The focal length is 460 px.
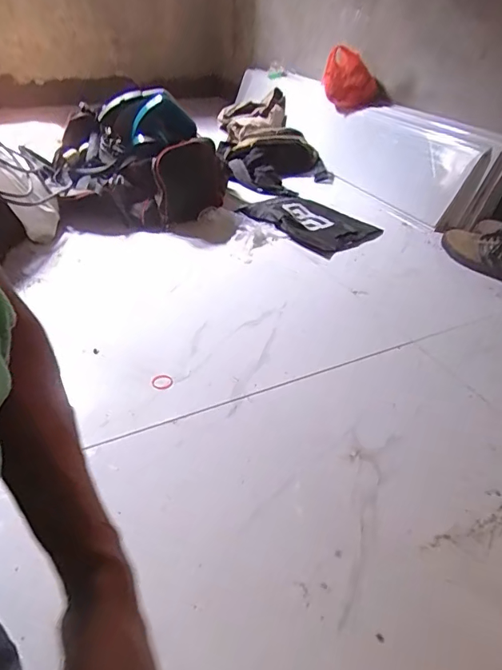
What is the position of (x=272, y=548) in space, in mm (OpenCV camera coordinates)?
(24, 234, 499)

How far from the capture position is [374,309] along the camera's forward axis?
910mm

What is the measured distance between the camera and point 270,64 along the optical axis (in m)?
1.884

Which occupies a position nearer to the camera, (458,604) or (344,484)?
(458,604)

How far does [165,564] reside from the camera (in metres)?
0.474

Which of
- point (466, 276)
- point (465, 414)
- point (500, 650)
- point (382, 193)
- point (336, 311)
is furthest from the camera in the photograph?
point (382, 193)

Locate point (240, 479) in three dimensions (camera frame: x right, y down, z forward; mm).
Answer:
(-14, 181, 573)

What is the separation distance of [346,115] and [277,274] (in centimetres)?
84.0

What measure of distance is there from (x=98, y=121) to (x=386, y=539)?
48.89 inches

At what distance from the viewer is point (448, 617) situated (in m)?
0.456

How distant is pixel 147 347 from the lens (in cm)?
81.6

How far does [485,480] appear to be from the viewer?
58.4cm

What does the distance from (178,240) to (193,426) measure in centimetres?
61.6

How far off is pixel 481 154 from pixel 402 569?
119.0 centimetres

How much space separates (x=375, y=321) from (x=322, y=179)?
0.799 m

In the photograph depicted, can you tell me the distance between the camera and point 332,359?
76.6 centimetres

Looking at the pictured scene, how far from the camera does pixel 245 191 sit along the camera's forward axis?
142.6 centimetres

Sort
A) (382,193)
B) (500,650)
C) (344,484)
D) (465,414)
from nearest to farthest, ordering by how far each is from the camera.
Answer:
1. (500,650)
2. (344,484)
3. (465,414)
4. (382,193)

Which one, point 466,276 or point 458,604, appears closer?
point 458,604

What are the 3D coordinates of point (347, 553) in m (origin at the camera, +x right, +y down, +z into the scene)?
(0.106, 0.240, 0.501)

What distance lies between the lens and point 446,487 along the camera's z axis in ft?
1.887

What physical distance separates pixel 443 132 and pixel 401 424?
1.038m
